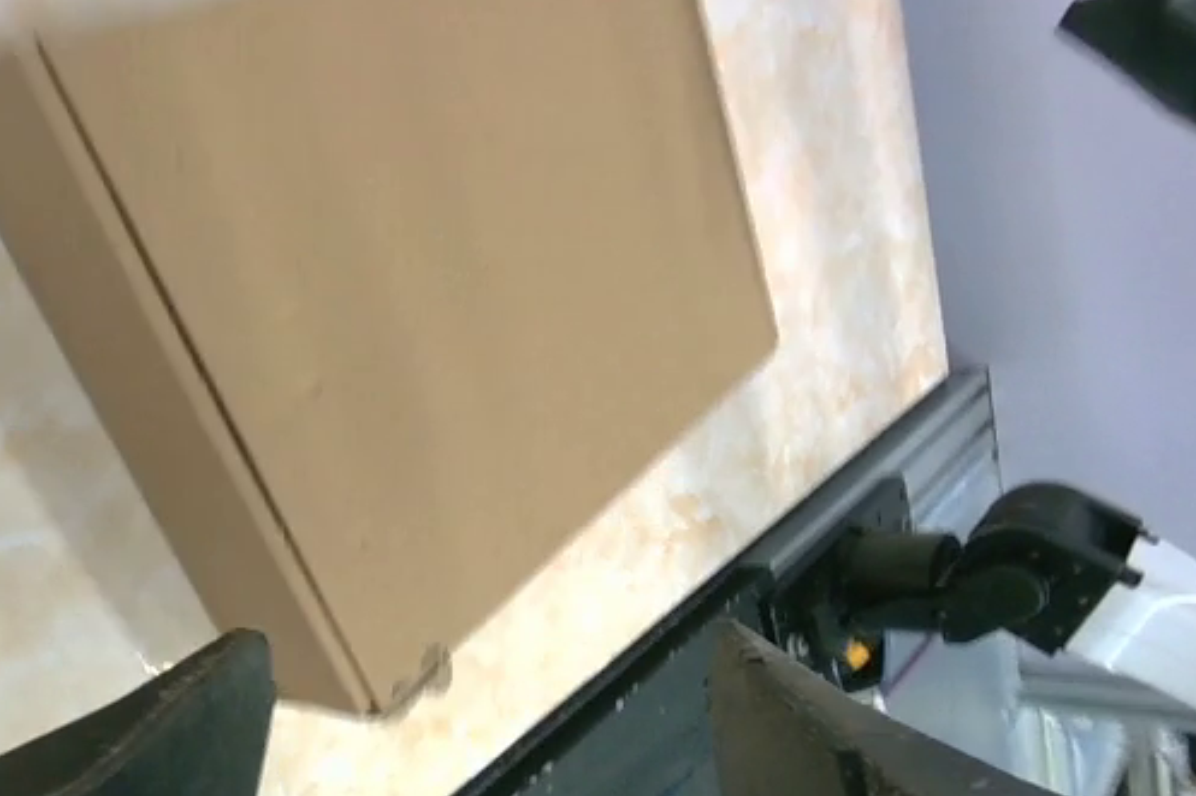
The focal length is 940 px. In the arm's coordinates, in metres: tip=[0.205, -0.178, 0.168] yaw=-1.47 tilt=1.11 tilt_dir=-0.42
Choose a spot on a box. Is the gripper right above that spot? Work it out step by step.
Box: pixel (379, 239)
Where the gripper would land: (85, 606)
Offset right in the image ≈ 0.052 m
Offset up in the image ≈ 0.099 m
Image right, in the arm's axes = (cos(yaw), sin(yaw)) = (cos(-1.47), sin(-1.47)) = (0.101, -0.995)
Image up, in the arm's axes = (-sin(yaw), cos(yaw)) = (0.995, 0.101)
Move = offset right × image right + offset up × image up = 0.052 × (0.101, -0.995) + 0.099 × (0.995, 0.101) = (0.104, -0.042) m
Goal = tip + move = (0.205, -0.178) + (0.104, -0.042) = (0.309, -0.220) m
Distance to move = √(0.104² + (-0.042)²) = 0.112 m
Lined up (within 0.02 m)? 0.112 ≥ 0.02, so no
